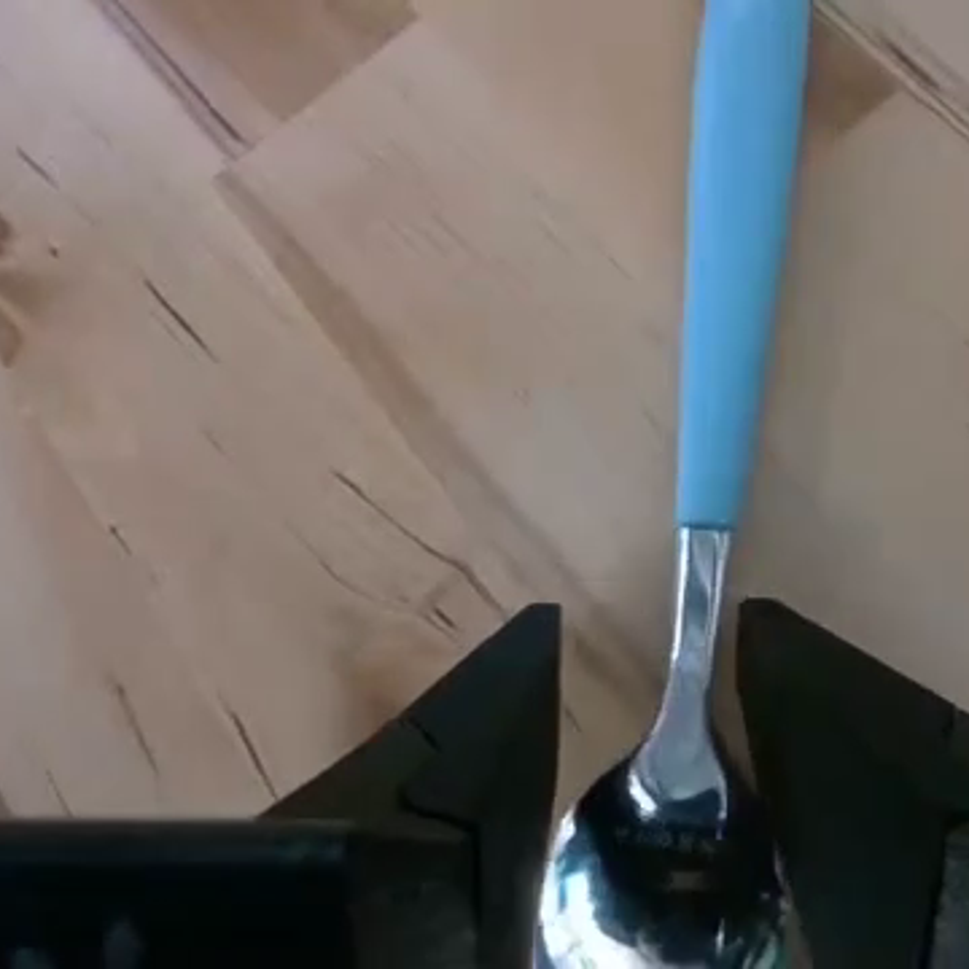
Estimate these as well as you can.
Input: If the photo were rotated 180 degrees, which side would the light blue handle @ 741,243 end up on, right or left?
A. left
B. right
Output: A
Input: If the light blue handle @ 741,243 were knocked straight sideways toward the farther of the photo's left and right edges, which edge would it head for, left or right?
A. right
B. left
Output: B
